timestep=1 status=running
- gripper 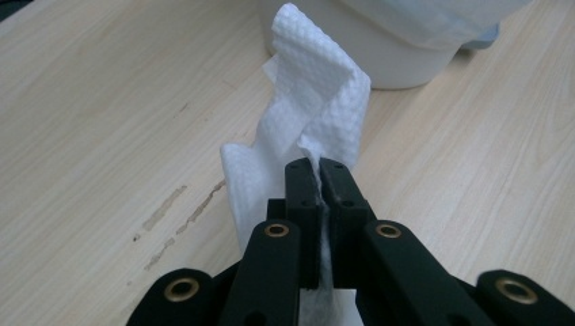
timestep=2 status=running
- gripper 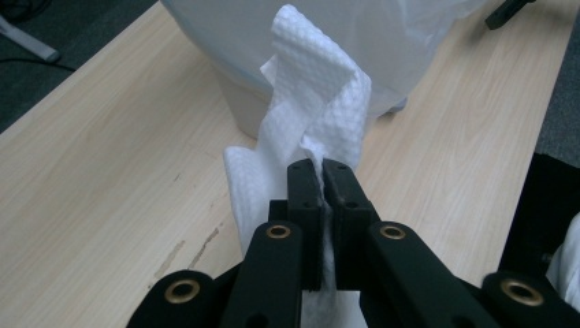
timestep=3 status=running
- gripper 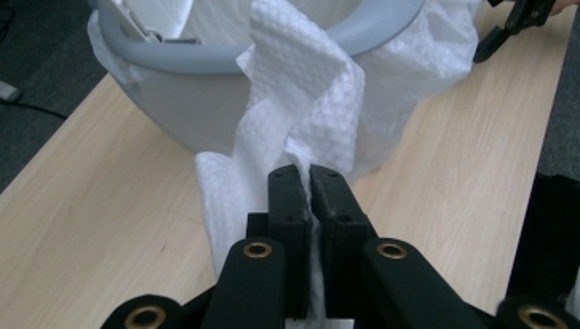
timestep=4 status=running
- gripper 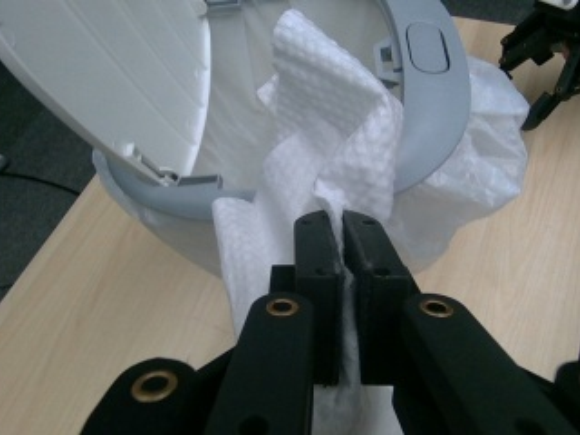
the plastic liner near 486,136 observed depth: 8 inches
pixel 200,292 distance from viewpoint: 17 inches
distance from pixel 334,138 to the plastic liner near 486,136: 4 inches
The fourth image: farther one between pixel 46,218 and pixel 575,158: Pixel 46,218
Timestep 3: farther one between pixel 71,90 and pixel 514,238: Pixel 71,90
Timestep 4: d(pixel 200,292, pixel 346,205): 14 inches
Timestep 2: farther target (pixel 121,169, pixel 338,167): Pixel 121,169
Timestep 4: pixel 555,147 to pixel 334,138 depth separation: 12 inches
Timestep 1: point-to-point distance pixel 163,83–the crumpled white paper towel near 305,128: 8 inches
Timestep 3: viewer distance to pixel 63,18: 67 inches
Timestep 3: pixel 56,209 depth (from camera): 17 inches
